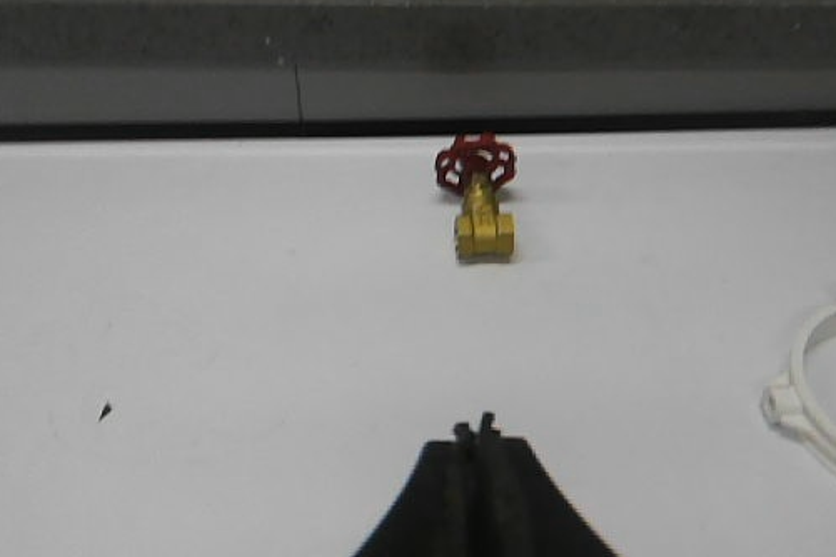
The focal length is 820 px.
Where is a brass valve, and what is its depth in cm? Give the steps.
Location: (478, 164)
Edges: (473, 136), (482, 257)
Apparent size = √((482 − 473)² + (257 − 136)²) = 121 px
True size ≈ 7.7 cm
Distance from the camera = focal length × true size / apparent size = 820 × 7.7 / 121 = 52.2 cm
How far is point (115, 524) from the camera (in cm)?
36.0
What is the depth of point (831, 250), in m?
0.511
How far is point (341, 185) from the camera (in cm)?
54.0
